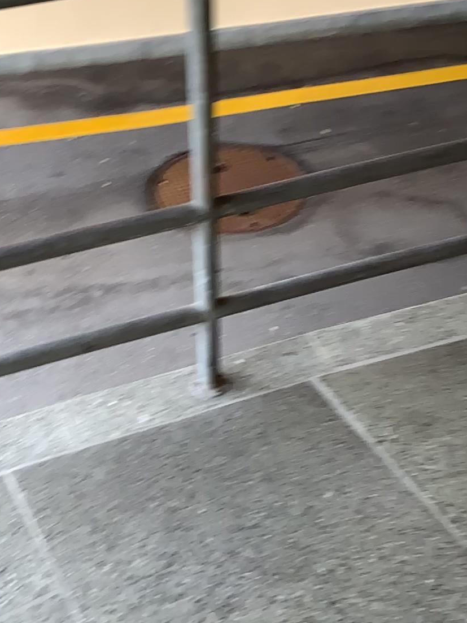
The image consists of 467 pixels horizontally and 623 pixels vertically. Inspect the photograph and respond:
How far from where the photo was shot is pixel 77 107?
16.2 ft

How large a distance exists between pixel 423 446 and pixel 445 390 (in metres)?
0.17

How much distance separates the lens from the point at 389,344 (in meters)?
2.08

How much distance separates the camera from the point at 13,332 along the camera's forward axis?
3.39 m

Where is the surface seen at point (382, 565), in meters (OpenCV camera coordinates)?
(0.27, 0.46, 1.64)

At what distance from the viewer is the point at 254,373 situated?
80.8 inches

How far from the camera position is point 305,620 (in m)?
1.56

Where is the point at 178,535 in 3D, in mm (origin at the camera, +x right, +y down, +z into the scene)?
(-104, 424, 1692)

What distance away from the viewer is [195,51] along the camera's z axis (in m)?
1.45

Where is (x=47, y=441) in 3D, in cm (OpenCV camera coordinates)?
(-39, 27, 187)

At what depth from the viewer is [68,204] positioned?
13.7ft

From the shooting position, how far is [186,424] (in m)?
1.91

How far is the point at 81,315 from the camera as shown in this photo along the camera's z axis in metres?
3.44

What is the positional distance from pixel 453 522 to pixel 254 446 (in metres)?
0.42

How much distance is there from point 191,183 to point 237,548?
678 millimetres
